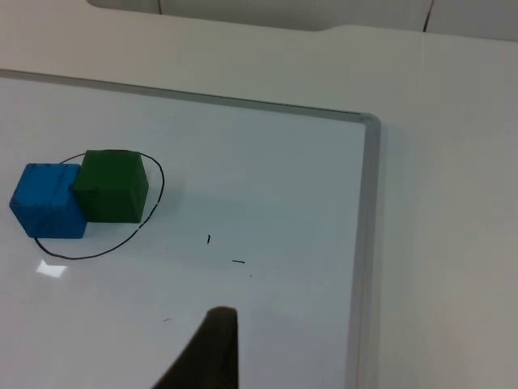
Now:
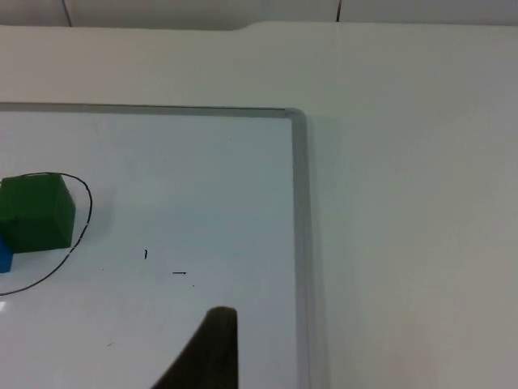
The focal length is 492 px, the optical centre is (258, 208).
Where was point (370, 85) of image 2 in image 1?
[451, 99]
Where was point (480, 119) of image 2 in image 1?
out of view
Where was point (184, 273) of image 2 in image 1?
[243, 262]
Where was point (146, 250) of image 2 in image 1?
[209, 236]
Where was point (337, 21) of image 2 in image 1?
[423, 31]
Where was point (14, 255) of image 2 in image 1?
[88, 224]
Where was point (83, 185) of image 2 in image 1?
[158, 166]
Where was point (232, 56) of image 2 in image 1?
[313, 57]
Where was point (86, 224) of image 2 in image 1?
[156, 203]
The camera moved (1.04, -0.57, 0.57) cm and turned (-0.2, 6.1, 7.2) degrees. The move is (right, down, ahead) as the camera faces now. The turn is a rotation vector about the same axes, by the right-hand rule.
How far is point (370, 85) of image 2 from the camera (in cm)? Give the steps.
Same point in image 1: (451, 99)
Lens distortion: small
Corrected for the turn = (451, 99) rotated by (0.2, -6.1, -7.2) degrees = (378, 82)
Shift in x = 378 - 370 = 8 px, too small to triangulate
Estimated depth ≈ 61.0 cm
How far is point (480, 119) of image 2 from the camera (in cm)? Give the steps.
Same point in image 1: out of view, so can't triangulate
Estimated depth ≈ 56.8 cm
